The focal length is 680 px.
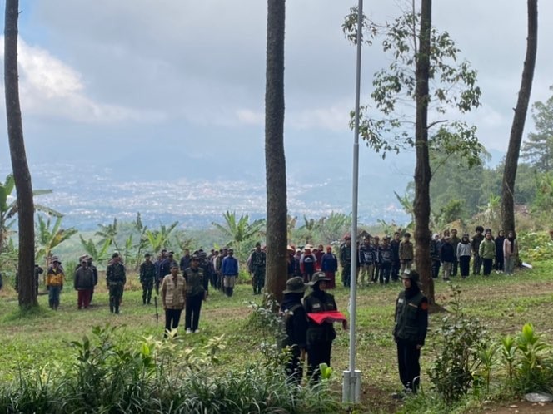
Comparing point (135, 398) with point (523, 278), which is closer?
point (135, 398)

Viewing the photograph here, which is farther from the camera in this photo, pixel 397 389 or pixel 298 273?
pixel 298 273

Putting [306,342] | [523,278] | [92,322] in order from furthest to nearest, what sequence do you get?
[523,278] > [92,322] > [306,342]

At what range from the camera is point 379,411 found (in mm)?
7769

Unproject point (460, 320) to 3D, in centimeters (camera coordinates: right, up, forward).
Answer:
(207, -128, 771)

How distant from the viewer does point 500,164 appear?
7195cm

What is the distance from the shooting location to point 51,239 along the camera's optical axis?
27693mm

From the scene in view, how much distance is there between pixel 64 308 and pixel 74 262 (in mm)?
12496

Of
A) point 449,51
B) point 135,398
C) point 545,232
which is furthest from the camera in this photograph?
point 545,232

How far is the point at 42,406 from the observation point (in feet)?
21.9

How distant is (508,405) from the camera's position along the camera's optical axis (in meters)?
6.93

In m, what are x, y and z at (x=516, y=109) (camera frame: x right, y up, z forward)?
(8.02, 3.27, 22.89)

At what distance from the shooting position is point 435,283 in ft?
69.2

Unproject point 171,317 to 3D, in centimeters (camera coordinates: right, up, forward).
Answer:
(-216, -226, 1378)

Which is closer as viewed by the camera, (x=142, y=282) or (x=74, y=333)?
(x=74, y=333)

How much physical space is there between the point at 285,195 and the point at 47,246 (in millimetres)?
16910

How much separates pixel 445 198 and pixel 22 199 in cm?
6514

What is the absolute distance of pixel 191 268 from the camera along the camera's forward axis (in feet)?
45.9

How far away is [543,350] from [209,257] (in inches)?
665

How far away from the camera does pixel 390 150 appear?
13.6 metres

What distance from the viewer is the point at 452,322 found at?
26.3ft

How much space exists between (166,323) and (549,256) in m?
18.1

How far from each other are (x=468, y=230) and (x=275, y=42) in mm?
23391
